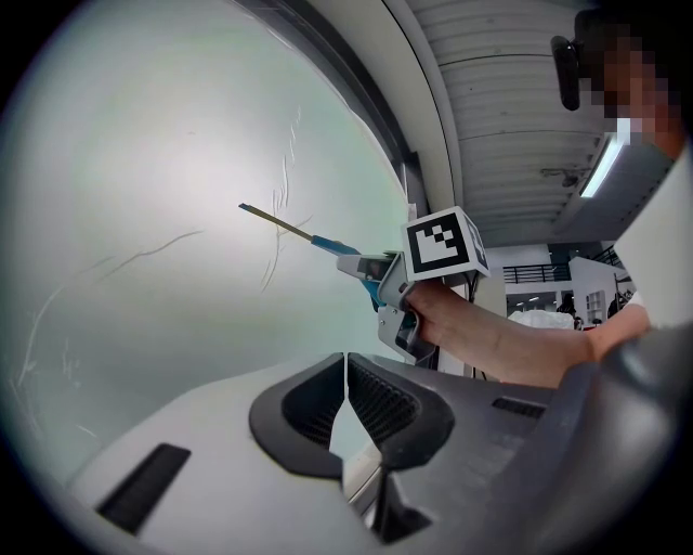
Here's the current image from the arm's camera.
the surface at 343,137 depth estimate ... 41 centimetres.
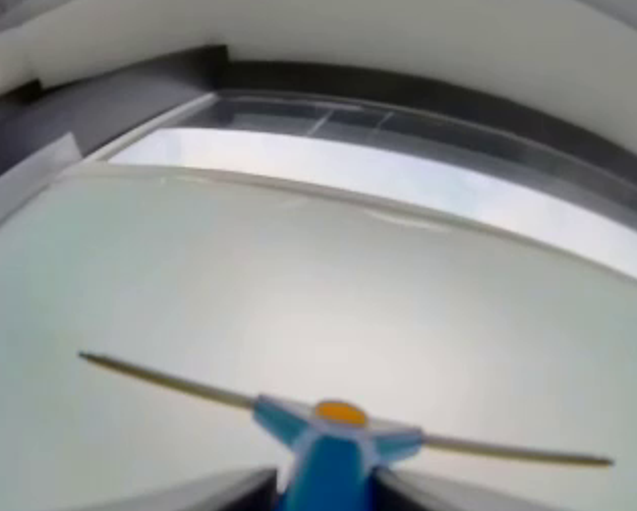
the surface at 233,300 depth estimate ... 23 centimetres.
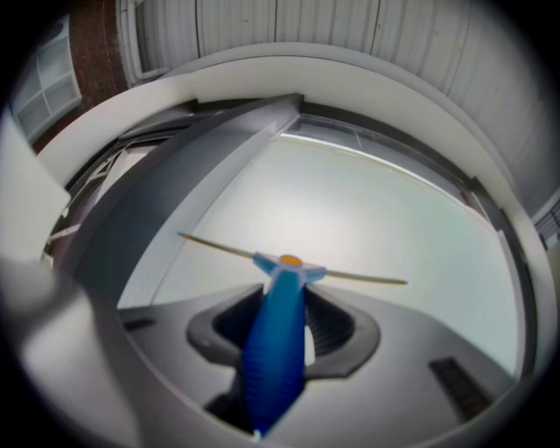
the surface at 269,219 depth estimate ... 22 centimetres.
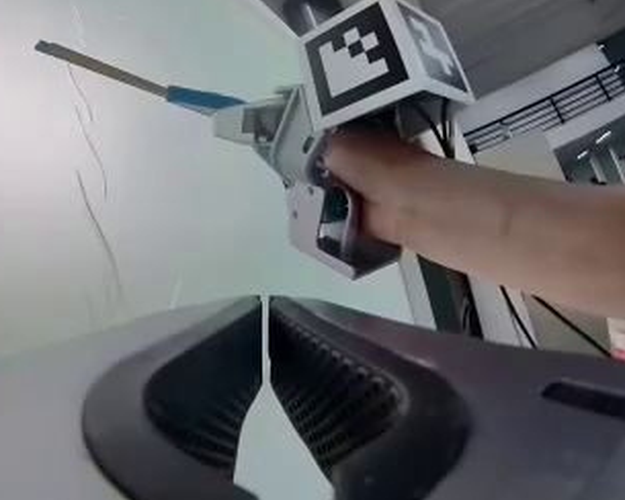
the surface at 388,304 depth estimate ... 71 centimetres.
